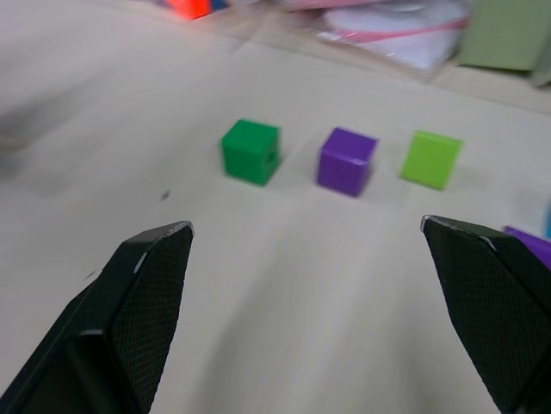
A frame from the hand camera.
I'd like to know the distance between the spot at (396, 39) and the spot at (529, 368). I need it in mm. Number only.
383

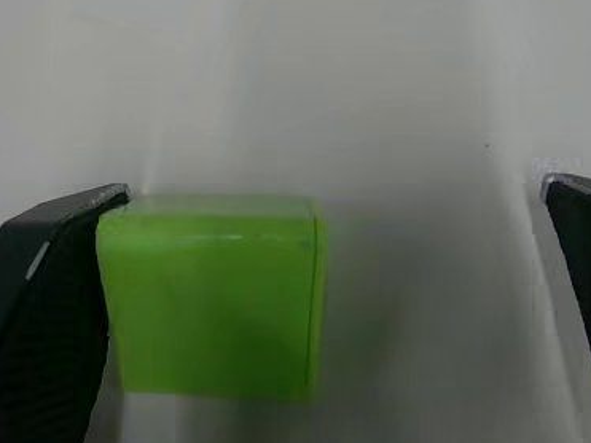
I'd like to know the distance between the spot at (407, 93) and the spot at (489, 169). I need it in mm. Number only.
23

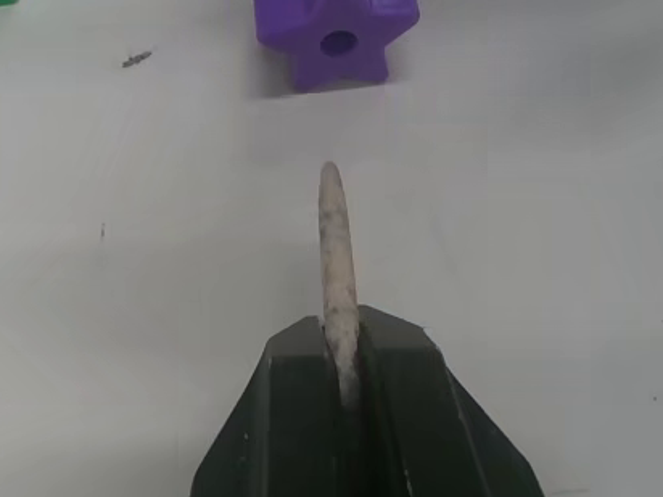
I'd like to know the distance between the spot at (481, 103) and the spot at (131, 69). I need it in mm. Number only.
81

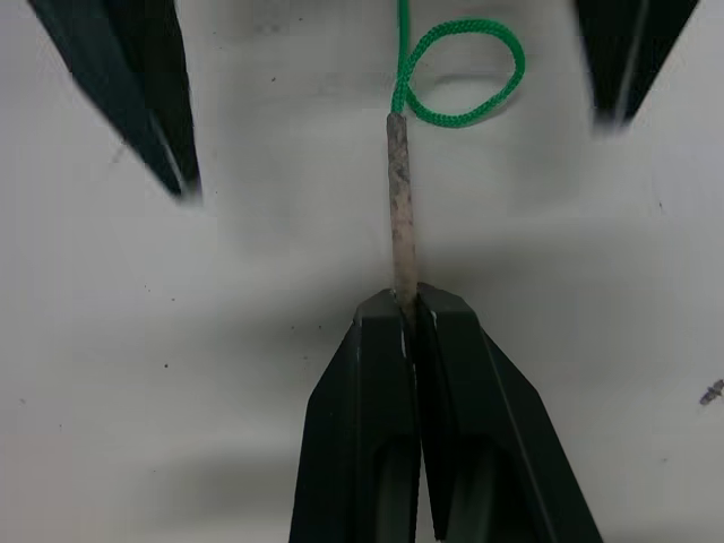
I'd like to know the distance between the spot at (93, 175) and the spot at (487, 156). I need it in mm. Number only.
98

